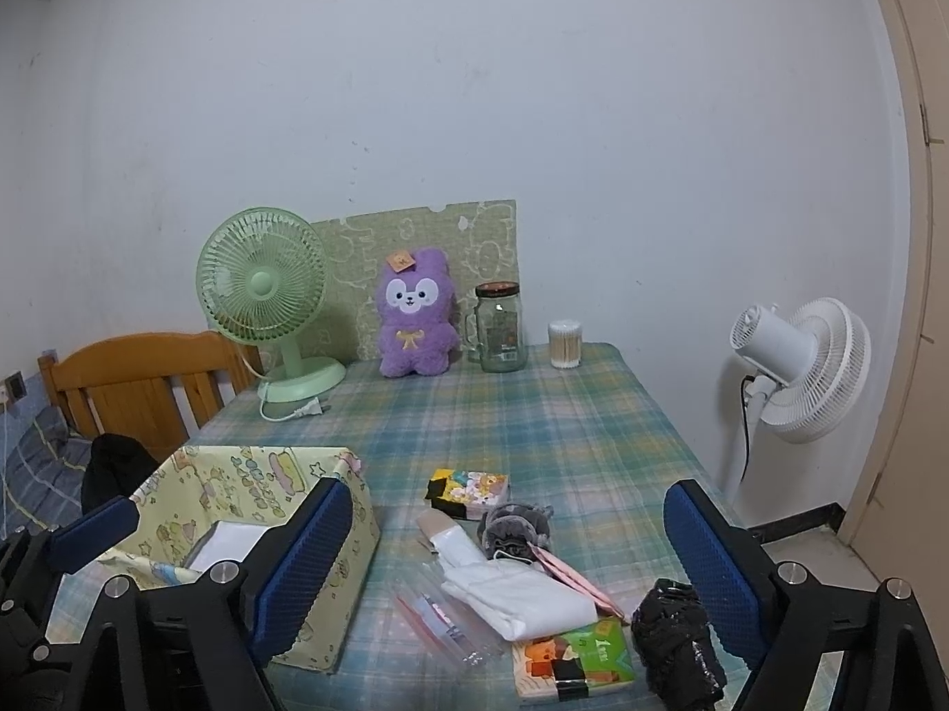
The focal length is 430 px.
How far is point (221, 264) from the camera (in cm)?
53.0
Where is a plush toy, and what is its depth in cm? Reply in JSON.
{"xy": [415, 314], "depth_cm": 70.8}
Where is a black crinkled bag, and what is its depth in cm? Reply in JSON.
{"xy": [677, 645], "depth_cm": 20.4}
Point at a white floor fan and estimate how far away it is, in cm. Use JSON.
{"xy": [801, 369], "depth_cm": 65.0}
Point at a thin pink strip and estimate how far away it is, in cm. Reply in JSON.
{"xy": [577, 580], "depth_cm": 26.8}
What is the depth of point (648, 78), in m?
0.65
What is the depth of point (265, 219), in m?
0.54
